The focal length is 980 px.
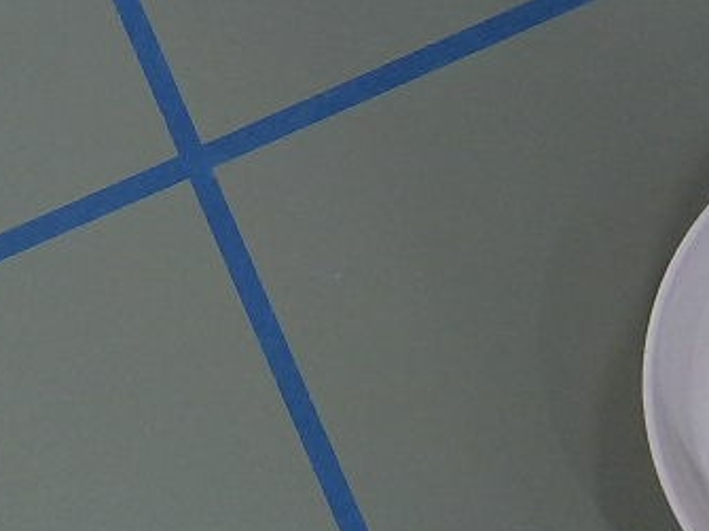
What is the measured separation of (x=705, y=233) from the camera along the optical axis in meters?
0.364

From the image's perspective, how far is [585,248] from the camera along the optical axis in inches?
15.26

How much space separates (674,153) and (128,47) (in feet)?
0.714

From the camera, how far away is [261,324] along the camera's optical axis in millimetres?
385

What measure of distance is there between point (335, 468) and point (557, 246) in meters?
0.122

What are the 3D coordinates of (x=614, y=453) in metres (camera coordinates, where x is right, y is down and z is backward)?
(0.099, 0.072, -0.386)

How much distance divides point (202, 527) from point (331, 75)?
18.5cm

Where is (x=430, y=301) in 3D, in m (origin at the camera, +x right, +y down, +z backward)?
(0.029, 0.014, -0.386)

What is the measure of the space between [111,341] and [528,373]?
163 millimetres

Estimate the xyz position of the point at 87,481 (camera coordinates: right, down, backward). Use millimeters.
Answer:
(-105, 85, -382)

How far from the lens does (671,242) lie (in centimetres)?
38.8

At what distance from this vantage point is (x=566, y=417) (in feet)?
1.267

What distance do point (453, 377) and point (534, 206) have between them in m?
0.073

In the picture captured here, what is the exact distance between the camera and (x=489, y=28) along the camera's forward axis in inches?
15.30

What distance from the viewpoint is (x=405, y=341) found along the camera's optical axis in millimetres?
386

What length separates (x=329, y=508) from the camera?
0.384m

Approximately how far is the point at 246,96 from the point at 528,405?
163 millimetres

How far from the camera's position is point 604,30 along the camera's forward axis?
0.389 metres
